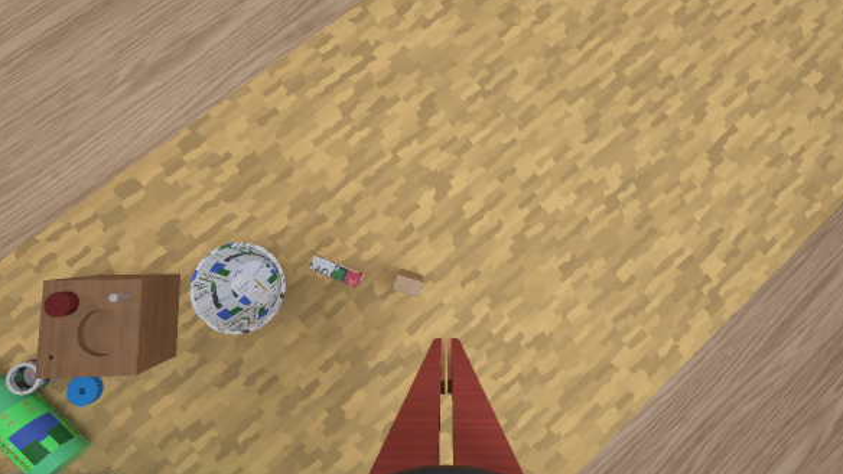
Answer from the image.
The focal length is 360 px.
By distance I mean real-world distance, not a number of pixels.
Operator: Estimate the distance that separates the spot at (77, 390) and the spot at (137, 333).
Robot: 0.130 meters.
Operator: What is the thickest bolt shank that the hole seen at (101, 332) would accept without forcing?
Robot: 0.045 meters.
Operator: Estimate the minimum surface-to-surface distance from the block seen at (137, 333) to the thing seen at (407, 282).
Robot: 0.250 meters.
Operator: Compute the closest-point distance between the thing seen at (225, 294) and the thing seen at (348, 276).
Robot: 0.028 meters.
